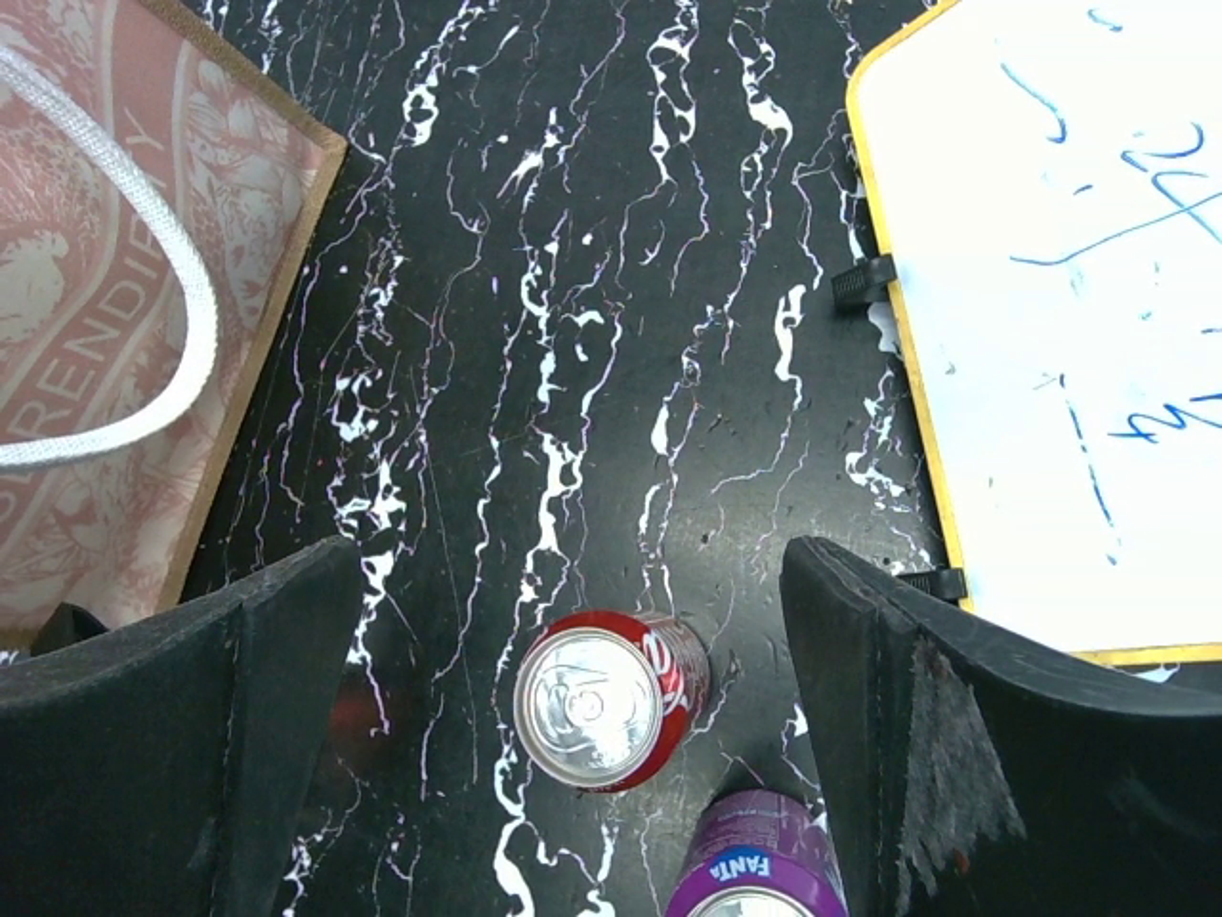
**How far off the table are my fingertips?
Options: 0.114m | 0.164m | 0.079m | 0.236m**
0.236m

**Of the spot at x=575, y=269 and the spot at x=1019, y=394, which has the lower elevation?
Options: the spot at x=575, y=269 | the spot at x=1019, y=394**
the spot at x=575, y=269

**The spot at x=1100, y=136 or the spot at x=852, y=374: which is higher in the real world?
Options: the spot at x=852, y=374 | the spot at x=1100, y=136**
the spot at x=1100, y=136

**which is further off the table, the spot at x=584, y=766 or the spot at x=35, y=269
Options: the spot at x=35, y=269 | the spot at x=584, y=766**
the spot at x=35, y=269

